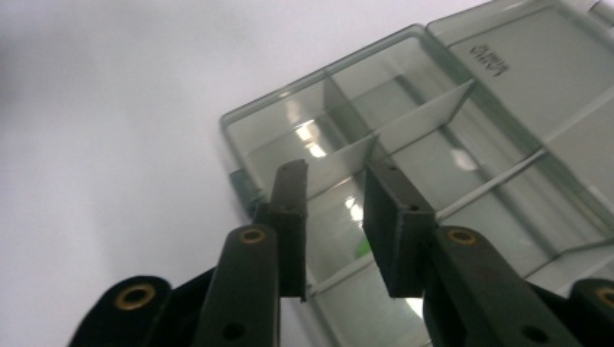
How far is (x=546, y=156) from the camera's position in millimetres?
147

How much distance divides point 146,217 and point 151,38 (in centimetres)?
14.7

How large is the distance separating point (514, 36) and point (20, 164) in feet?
1.151

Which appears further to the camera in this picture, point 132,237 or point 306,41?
point 306,41

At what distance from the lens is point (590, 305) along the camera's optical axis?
0.055 metres

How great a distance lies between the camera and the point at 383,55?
0.188 m

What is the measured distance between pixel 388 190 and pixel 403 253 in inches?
0.66

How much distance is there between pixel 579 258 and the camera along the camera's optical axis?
16.2 centimetres

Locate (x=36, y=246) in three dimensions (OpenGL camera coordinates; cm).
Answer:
(-16.1, -4.4, -18.7)

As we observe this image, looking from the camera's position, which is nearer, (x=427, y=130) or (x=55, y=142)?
(x=427, y=130)

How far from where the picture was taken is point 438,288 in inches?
2.69

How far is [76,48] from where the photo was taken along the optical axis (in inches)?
9.70

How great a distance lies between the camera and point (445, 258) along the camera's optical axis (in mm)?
64

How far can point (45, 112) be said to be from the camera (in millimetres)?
224

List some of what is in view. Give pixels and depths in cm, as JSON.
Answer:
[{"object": "box lid", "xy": [535, 80], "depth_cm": 20.7}]

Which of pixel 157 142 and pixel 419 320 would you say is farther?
pixel 157 142

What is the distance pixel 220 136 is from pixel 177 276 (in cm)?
9.0

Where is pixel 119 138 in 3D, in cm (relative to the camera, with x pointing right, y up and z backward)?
(-12.7, 2.4, -21.2)
